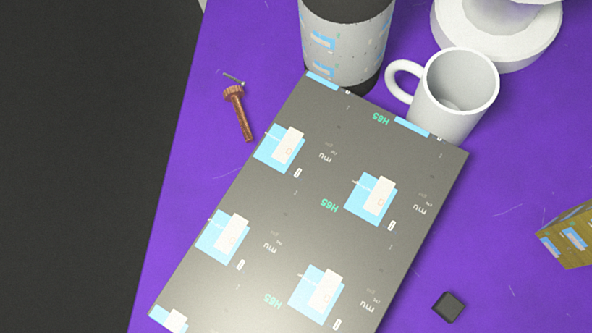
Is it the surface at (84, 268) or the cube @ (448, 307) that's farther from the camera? The surface at (84, 268) lies farther out.
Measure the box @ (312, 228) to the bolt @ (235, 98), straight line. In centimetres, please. I get 17.9 cm.
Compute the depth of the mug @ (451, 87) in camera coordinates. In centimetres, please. Approximately 52.0 cm.
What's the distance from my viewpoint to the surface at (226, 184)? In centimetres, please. 53.8 cm.
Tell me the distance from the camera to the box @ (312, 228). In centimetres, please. 46.6 cm, roughly.
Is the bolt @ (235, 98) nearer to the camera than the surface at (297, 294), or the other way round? The surface at (297, 294), by the look of it.
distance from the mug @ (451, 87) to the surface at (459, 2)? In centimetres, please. I'd say 10.5 cm.
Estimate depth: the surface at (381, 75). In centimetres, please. It's roughly 56.6 cm from the lens.
